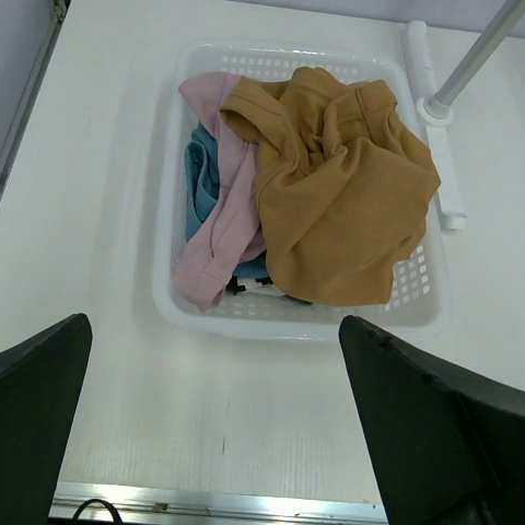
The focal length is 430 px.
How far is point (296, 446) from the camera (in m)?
0.41
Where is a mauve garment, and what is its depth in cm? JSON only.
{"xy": [229, 240], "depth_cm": 38.2}
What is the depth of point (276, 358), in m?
0.45
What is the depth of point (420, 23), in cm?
66.0
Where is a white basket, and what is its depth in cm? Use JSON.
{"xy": [416, 314], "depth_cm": 39.3}
